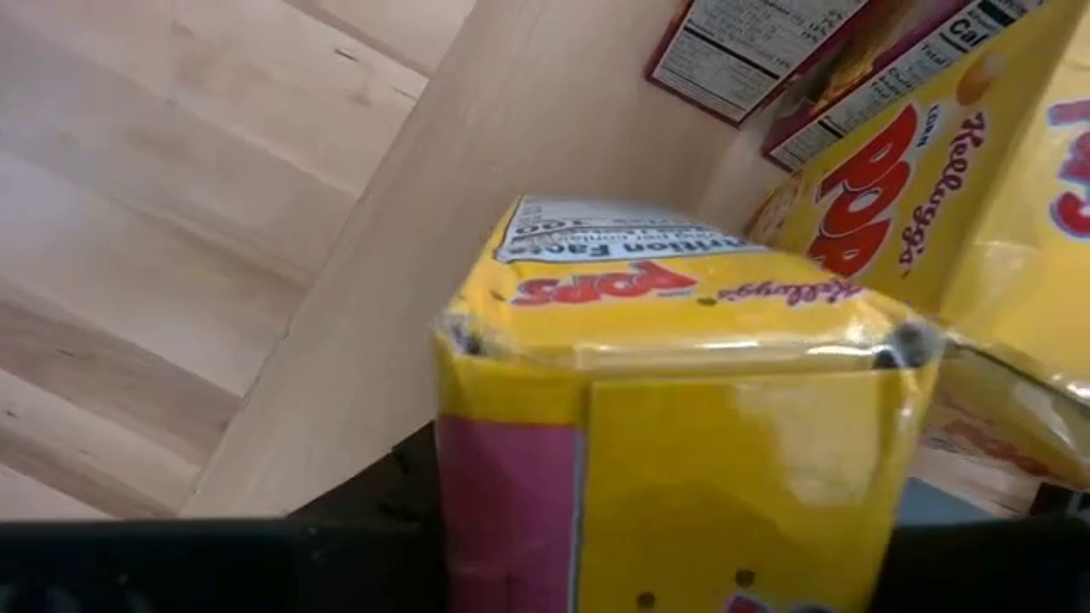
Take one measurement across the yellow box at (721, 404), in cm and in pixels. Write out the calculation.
True span ≈ 4.5 cm
Edges: (438, 404), (925, 404)
Apparent span = 925 - 438 = 487 px
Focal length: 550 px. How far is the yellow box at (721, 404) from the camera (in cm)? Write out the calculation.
Distance = focal length × true span / apparent span = 550 × 4.5 / 487 = 5.1 cm
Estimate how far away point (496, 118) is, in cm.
19.1
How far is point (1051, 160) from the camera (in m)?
0.073
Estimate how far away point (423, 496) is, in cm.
6.2
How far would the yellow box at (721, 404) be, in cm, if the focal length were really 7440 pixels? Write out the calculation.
Distance = focal length × true span / apparent span = 7440 × 4.5 / 487 = 68.7 cm
